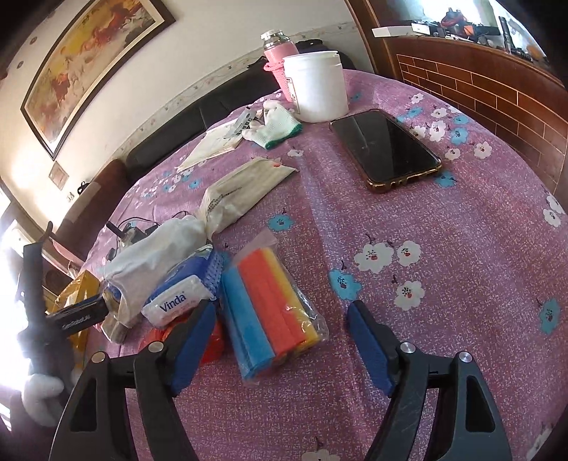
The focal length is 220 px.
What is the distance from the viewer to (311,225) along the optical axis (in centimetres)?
17.5

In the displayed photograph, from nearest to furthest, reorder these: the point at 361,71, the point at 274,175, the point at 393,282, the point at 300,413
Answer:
1. the point at 300,413
2. the point at 393,282
3. the point at 274,175
4. the point at 361,71

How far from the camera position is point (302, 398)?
0.099 m

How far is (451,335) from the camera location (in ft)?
0.275

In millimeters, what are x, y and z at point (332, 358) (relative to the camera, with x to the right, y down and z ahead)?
(29, 64, 108)

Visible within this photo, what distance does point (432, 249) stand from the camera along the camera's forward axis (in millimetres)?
118

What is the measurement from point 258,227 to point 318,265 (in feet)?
0.250

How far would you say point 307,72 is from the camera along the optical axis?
22.1 cm

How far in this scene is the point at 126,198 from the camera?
614mm

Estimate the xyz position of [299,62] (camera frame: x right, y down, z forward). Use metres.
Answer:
(0.025, -0.242, 0.214)

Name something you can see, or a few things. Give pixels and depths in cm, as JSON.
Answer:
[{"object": "phone", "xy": [384, 149], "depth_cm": 18.3}, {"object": "foam-roll pack", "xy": [269, 312], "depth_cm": 12.3}, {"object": "desk", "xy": [461, 227], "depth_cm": 11.4}]

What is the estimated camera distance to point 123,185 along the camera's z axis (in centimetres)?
145.3

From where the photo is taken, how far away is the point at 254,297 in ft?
0.441

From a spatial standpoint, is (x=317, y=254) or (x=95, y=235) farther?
(x=95, y=235)

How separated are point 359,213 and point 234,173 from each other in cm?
13.1

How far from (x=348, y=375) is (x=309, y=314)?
1.66 inches

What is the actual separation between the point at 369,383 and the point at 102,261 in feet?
1.767

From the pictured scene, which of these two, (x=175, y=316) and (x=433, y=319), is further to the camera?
(x=175, y=316)
